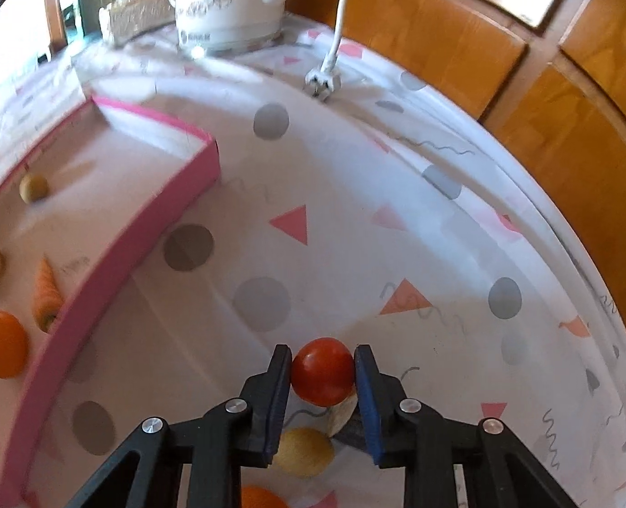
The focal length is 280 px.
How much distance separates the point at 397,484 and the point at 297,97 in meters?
0.27

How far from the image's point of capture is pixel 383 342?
148 mm

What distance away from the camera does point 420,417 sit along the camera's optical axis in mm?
65

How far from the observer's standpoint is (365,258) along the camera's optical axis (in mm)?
170

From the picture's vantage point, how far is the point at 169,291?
0.14m

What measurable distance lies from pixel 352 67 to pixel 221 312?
0.32 metres

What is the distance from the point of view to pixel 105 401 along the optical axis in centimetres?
10.2

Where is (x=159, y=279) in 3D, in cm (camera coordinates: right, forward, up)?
(-8.6, 13.9, -1.3)

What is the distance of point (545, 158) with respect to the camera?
20.3 cm

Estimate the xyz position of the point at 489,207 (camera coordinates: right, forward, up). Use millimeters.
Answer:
(125, 169, 36)

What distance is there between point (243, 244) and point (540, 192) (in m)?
0.28

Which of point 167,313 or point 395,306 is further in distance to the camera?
point 395,306

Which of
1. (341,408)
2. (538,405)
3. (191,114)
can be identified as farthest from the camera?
(191,114)

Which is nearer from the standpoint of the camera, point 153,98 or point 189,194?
point 189,194

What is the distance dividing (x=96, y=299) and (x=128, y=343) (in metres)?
0.03

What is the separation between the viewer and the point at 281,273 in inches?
6.12

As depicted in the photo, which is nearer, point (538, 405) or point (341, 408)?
point (341, 408)

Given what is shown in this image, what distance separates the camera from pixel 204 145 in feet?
0.48

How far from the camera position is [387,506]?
102 millimetres

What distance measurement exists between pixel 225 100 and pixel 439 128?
0.671 ft

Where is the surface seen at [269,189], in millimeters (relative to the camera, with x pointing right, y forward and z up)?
(-29, 179, 42)

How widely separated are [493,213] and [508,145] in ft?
0.46

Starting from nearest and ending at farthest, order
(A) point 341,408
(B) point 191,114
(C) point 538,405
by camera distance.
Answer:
(A) point 341,408 < (C) point 538,405 < (B) point 191,114
